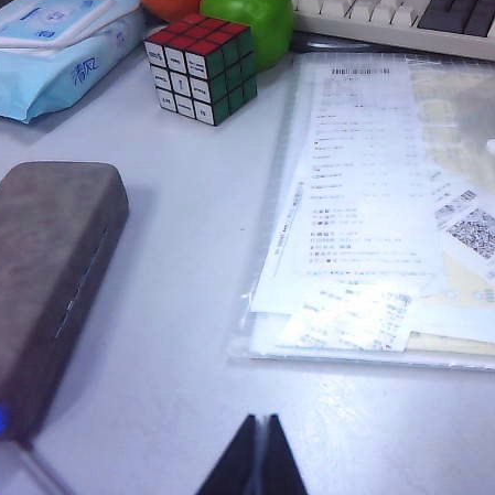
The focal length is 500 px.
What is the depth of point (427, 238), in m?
0.278
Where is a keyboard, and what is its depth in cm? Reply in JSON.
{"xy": [460, 10], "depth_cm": 43.1}
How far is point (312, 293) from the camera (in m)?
0.257
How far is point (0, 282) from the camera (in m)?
0.229
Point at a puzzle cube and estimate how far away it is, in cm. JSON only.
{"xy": [200, 56], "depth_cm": 35.3}
